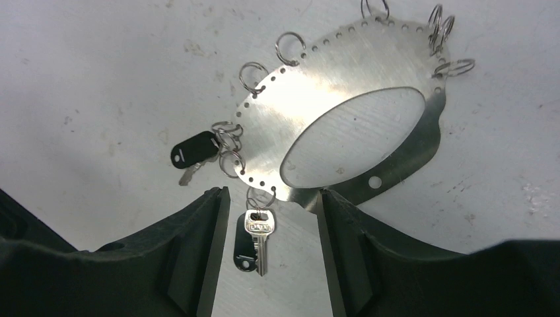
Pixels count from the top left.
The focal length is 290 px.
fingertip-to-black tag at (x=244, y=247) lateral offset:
left 1.0 inches
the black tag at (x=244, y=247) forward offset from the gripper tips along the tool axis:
0.5 inches
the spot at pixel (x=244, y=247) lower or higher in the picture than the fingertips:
lower
